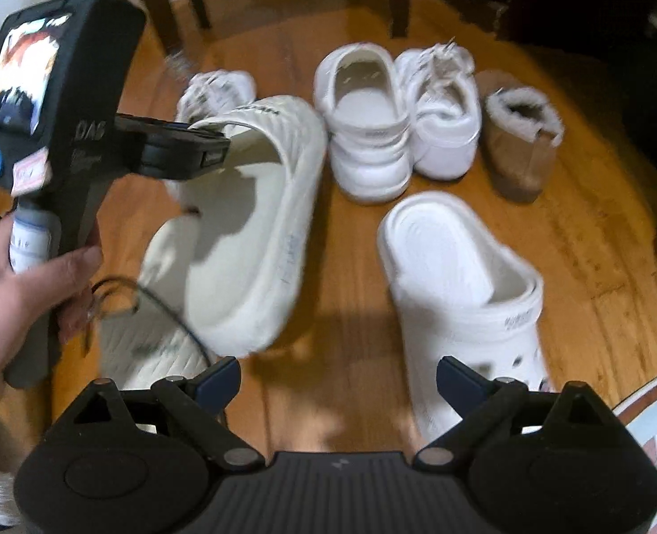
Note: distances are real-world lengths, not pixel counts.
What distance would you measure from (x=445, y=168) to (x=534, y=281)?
0.179 metres

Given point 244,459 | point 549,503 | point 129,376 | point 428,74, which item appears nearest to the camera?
point 549,503

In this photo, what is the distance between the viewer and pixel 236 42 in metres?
0.592

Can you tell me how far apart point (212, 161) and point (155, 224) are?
0.873ft

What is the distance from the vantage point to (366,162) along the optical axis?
0.317 meters

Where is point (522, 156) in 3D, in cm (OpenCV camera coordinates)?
(20.2, -11.8, 29.1)

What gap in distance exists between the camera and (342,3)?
64.3cm

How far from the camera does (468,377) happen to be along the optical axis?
0.094 m

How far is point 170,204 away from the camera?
0.397 m

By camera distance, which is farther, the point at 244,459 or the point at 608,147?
the point at 608,147

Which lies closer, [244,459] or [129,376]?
[244,459]

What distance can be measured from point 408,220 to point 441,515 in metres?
0.253

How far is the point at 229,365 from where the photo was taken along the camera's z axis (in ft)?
0.351

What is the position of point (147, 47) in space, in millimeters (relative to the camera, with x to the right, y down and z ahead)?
(-533, -645, 701)

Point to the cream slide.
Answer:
(247, 223)

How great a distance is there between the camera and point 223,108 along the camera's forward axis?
13.34 inches

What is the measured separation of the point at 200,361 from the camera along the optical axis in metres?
0.250

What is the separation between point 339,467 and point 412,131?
1.052ft

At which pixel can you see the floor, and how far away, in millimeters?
(359, 285), 320 millimeters
